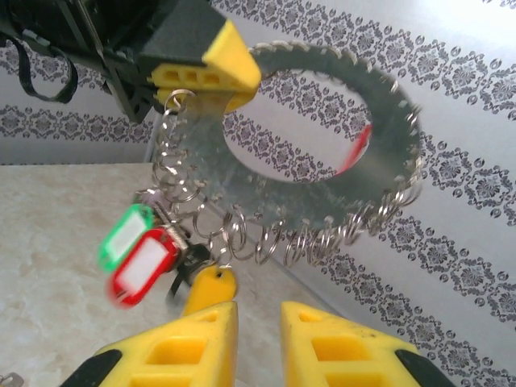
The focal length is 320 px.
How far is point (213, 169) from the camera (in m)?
0.165
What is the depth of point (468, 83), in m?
0.494
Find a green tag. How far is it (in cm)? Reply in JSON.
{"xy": [137, 221], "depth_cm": 17.1}
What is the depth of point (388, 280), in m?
0.592
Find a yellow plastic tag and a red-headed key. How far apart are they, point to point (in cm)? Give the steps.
Yellow plastic tag: at (215, 285), depth ≈ 16.7 cm
Red-headed key: at (153, 255), depth ≈ 16.6 cm
Offset in the image plane ≈ 3.6 cm
Depth offset = 16.7 − 16.6 = 0.1 cm
Straight-line distance = √(offset in the image plane² + depth offset²) = √(3.6² + 0.1²) = 3.6 cm
